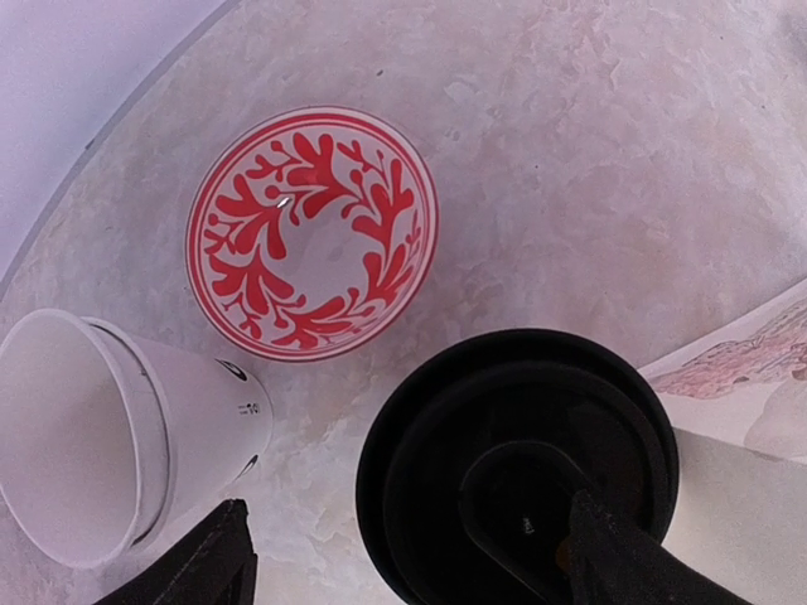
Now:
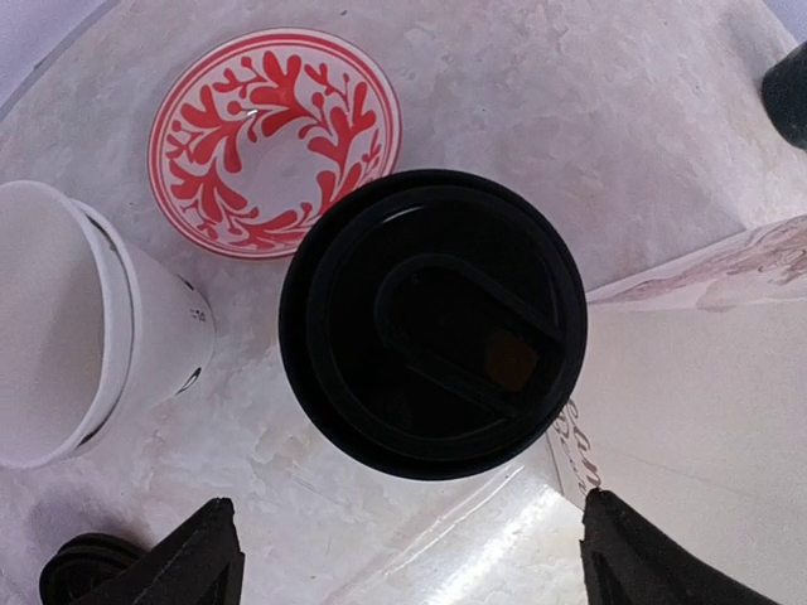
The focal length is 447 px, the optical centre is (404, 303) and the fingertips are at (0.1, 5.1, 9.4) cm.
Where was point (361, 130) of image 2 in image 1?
[402, 209]
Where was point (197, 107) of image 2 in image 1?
[232, 197]
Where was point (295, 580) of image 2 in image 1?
out of view
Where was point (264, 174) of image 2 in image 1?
[310, 258]
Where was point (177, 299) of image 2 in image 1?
[222, 400]
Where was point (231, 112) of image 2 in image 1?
[269, 197]
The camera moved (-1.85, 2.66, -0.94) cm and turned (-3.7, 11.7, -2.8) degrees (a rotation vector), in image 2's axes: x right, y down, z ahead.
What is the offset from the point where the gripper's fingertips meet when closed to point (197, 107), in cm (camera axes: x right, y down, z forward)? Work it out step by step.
Same point in image 1: (232, 197)
Lens distortion: too large to triangulate
Estimated depth ≈ 18.9 cm
Right of the camera ≈ -10.2 cm
Down from the camera ≈ -9.6 cm
Offset = (right, down, depth) − fingertips = (-10.2, -9.6, 18.9) − (0.1, 5.1, 9.4) = (-10.3, -14.7, 9.5) cm
Between the fingers? no
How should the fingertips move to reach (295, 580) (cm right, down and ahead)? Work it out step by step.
Same point in image 1: out of view, so can't triangulate
Estimated depth ≈ 21.5 cm
Right of the camera ≈ -6.2 cm
Down from the camera ≈ 15.8 cm
Offset = (right, down, depth) − fingertips = (-6.2, 15.8, 21.5) − (0.1, 5.1, 9.4) = (-6.3, 10.7, 12.1) cm
Between the fingers? no
